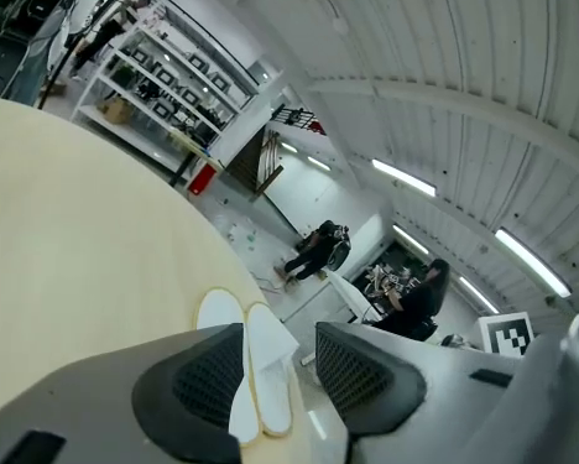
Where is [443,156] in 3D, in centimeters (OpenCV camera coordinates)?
(219.5, -107.2, 214.1)

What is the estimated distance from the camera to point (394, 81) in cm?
176.9

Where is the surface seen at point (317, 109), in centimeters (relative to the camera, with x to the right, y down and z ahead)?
(58.6, -253.4, 346.1)

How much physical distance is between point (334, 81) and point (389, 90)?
47.02 inches

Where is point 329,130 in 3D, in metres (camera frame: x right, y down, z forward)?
(0.912, -2.283, 3.882)

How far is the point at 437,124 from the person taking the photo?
1806mm

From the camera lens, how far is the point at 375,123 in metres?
2.811

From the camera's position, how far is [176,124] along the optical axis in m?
2.412

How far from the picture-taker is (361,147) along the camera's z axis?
12.993 ft

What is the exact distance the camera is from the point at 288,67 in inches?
107.88

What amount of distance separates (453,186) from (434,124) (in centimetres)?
113.8

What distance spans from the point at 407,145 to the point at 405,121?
0.498 metres

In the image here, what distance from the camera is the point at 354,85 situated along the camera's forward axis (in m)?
2.238

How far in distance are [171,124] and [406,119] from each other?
11.389ft

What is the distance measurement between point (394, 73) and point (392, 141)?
4.394 feet

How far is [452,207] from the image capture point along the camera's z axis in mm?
2687

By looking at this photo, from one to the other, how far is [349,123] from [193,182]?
3216 mm

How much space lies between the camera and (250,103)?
287.2cm
